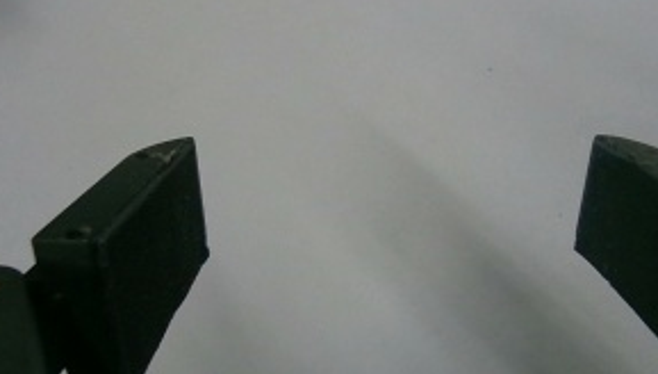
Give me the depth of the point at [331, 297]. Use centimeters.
about 15.3 cm
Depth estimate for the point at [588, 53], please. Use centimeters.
about 16.3 cm
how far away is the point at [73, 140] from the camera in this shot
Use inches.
about 8.6 in
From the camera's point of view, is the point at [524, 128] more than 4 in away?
yes
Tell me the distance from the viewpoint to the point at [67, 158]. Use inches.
about 8.5 in
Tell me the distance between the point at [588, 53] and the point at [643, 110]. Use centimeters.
about 2.8 cm
